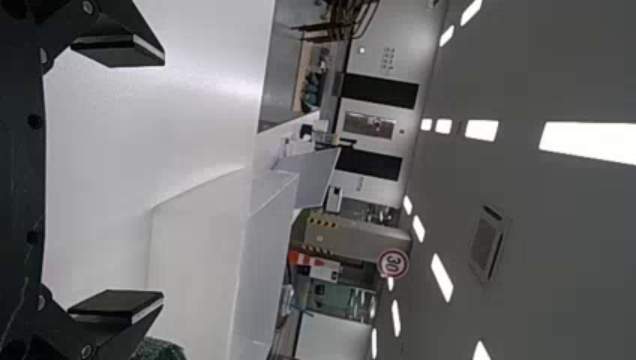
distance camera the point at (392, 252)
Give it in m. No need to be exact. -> The camera is 4.81 metres from the point at (392, 252).
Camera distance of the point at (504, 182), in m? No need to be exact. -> About 3.87 metres.
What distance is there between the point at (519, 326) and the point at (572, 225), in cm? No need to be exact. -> My estimate is 110 centimetres.
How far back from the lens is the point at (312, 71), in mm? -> It's 5110 millimetres away.
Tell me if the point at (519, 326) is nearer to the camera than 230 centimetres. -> No.
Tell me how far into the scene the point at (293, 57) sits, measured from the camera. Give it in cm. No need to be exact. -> Around 421 centimetres.
